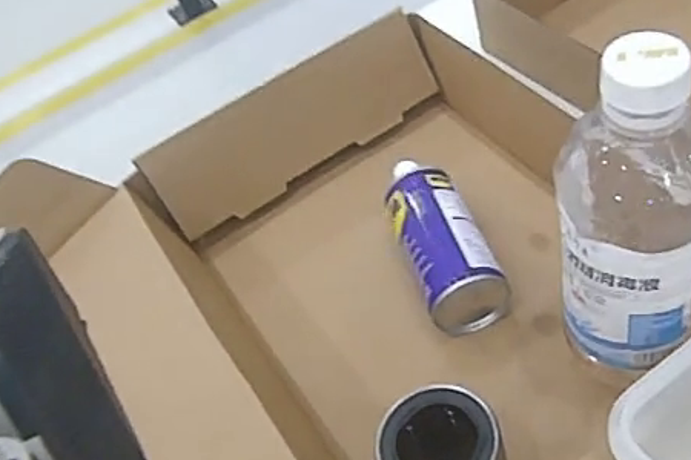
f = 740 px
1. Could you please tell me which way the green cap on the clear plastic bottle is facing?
Upwards, but the cap is white.
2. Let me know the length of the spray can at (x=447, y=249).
0.104 m
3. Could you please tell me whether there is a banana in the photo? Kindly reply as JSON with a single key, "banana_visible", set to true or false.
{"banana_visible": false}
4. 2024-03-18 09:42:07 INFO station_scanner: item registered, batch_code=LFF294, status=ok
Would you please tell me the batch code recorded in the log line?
The batch code recorded in the log line is LFF294.
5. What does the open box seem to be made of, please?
Brown cardboard
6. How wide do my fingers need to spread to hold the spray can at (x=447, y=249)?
0.041 m
